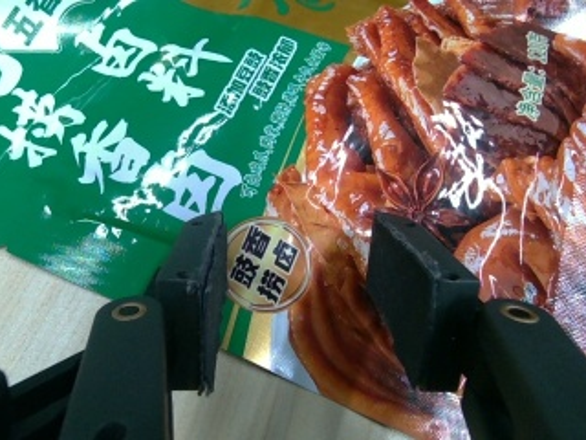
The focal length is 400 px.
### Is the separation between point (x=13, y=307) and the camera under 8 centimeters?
No

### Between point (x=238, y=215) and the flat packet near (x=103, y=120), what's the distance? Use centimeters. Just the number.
5.2

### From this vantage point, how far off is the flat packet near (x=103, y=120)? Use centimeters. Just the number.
11.8

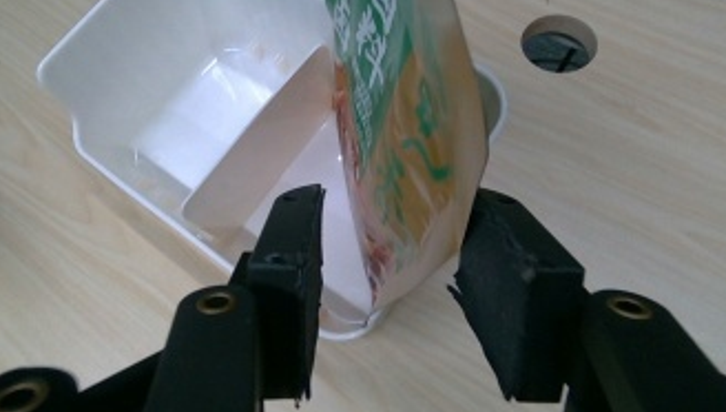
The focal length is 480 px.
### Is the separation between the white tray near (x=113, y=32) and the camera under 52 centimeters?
Yes

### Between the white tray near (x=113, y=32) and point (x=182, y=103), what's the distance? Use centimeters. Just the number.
7.4

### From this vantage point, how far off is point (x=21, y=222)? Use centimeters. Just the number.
33.3

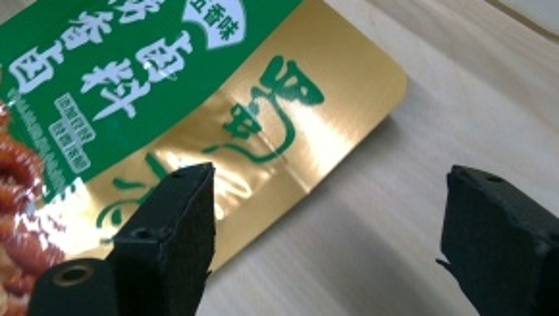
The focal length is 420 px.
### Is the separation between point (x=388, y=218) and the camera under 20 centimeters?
Yes

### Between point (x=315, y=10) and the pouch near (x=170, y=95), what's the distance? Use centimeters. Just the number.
6.8

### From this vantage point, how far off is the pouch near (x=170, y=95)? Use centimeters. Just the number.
17.3

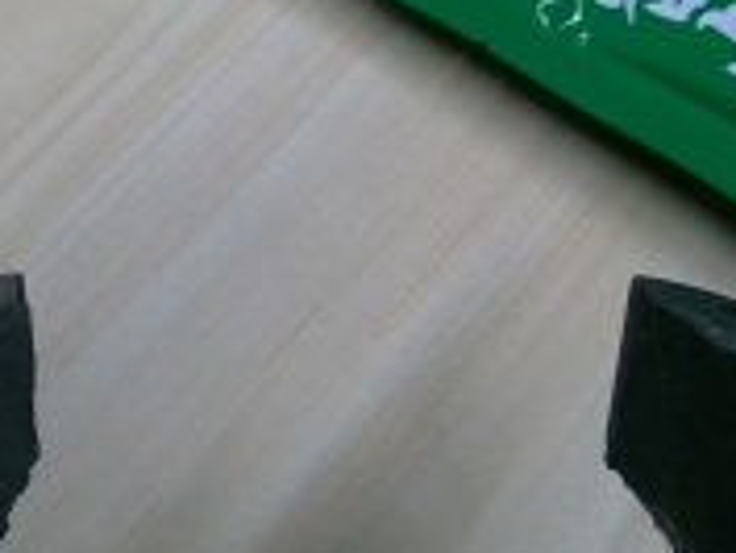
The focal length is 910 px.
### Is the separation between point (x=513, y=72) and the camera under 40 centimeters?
Yes

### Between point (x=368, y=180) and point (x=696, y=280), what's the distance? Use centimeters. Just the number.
6.0

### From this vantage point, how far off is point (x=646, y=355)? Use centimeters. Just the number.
9.7

